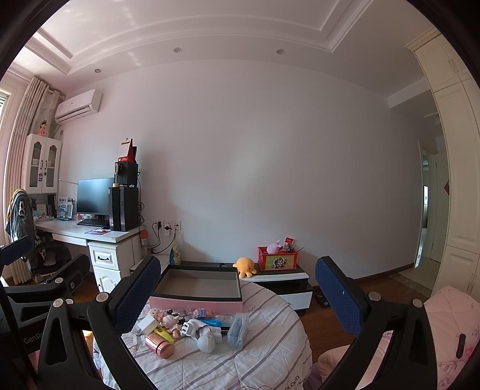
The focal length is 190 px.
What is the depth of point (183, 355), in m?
0.29
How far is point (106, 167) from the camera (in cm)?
159.6
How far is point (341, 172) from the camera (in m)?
1.74
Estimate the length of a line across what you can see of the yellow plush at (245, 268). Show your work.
True size ≈ 18.2 cm
Opposite edges: (239, 258), (251, 277)
Size in the image = √((251 - 239)² + (277 - 258)²) = 22 px
